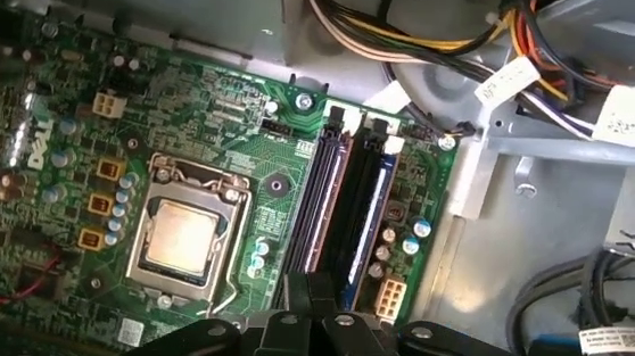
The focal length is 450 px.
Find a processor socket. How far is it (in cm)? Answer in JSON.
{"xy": [196, 204], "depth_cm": 22.0}
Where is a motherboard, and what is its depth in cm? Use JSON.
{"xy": [163, 181], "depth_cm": 22.3}
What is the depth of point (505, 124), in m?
0.222
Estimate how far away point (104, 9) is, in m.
0.215
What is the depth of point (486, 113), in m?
0.224
